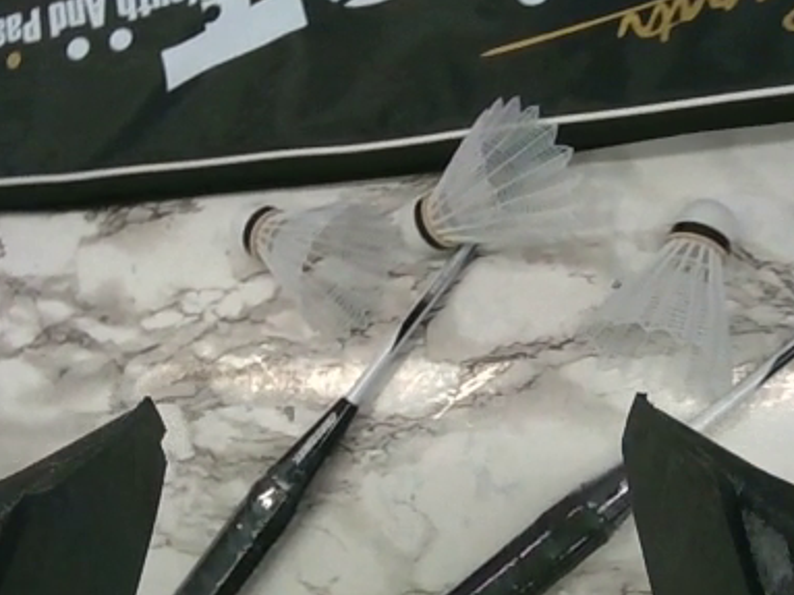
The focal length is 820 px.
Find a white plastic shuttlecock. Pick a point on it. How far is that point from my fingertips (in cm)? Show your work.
Where the fingertips would meet: at (390, 425), depth ≈ 14.9 cm
White plastic shuttlecock: at (504, 189), depth ≈ 32.7 cm
Forward = object depth - fingertip depth = 32.7 - 14.9 = 17.8 cm
Right of the fingertips ≈ 3.8 cm
Down from the fingertips ≈ -7.1 cm
Total distance = √(forward² + right² + down²) = √(17.8² + 3.8² + (-7.1)²) = 19.5 cm
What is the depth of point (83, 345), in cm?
42.8
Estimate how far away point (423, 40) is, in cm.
38.4
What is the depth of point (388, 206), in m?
0.395
